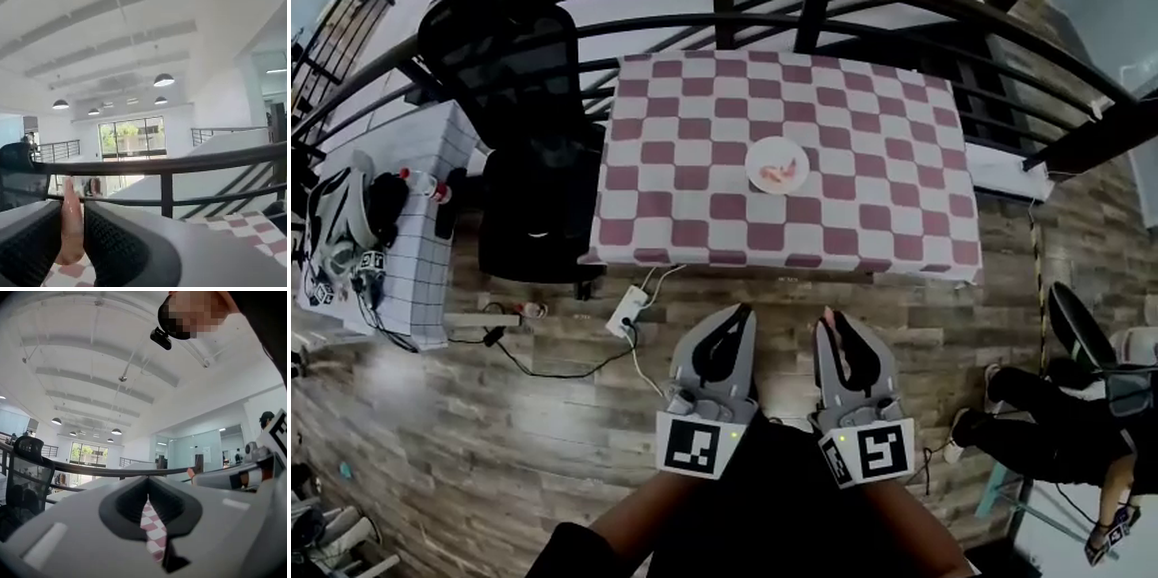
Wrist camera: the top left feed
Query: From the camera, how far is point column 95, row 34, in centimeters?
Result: 341.7
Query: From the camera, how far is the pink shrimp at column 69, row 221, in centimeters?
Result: 9.8
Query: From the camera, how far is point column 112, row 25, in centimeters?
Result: 326.8
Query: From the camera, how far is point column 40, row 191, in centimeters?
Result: 76.4
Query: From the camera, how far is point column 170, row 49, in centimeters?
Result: 474.7
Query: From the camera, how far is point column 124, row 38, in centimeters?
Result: 394.8
